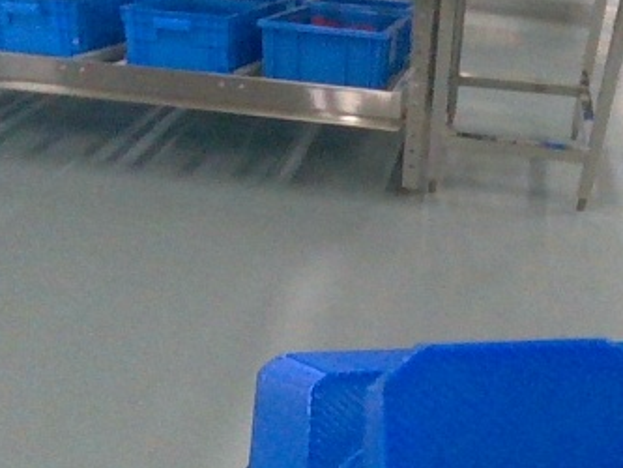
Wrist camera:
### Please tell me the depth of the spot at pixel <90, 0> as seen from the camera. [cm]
233 cm

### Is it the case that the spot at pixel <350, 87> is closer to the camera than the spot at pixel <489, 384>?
no

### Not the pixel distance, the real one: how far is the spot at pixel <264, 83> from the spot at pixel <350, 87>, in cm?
23 cm

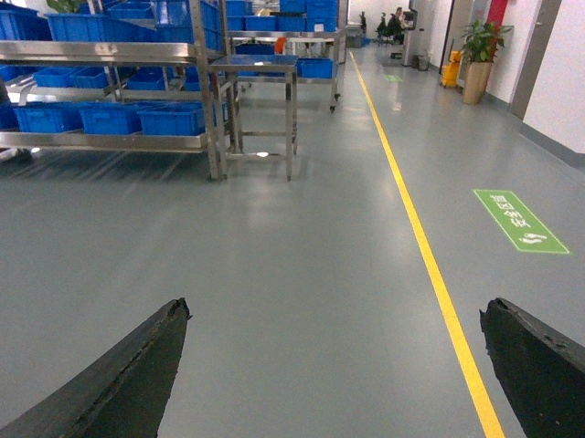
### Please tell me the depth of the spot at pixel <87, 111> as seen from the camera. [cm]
237 cm

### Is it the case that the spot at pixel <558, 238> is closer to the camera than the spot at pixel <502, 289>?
no

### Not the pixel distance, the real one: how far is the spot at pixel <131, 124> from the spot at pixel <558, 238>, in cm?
269 cm

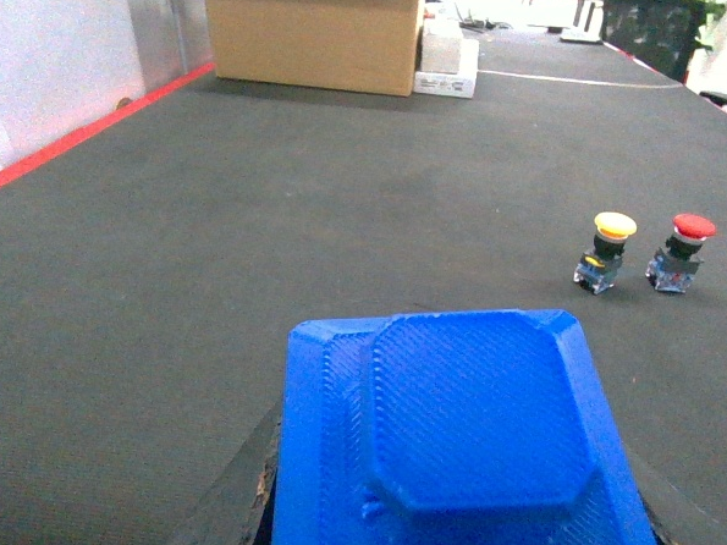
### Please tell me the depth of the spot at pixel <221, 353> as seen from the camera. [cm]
42 cm

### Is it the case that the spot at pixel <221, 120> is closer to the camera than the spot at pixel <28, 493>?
no

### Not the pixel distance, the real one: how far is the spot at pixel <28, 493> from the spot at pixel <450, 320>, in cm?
36 cm

